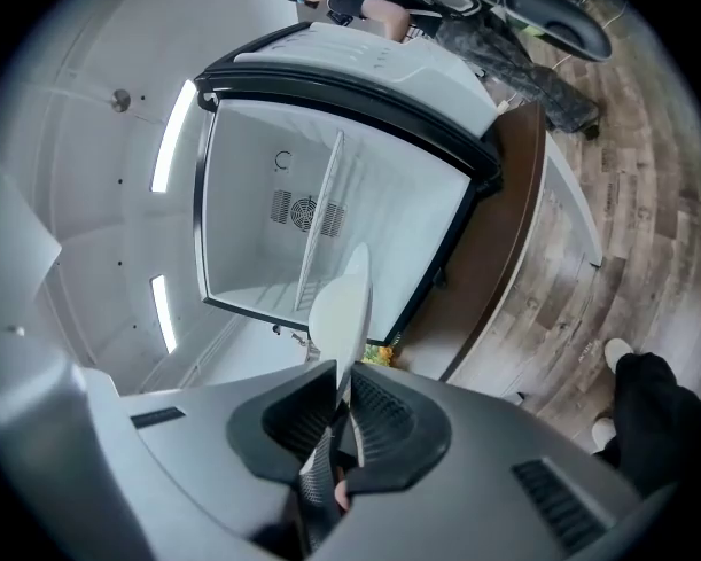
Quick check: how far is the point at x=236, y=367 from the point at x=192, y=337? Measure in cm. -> 126.8 cm or so.
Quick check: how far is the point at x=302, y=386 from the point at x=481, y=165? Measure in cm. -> 32.1 cm or so.
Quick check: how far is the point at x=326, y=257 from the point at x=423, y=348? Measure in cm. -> 35.0 cm or so.
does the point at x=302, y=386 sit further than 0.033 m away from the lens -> yes
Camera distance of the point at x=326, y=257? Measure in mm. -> Roughly 503 mm from the viewpoint.
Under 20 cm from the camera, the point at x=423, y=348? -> no
